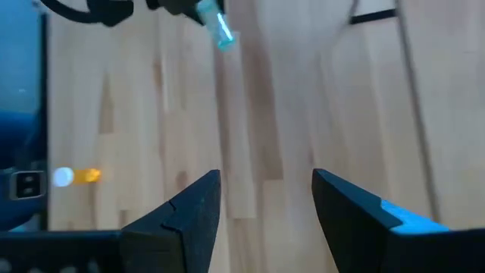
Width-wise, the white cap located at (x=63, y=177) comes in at 29 mm.
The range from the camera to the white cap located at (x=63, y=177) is 342 mm.
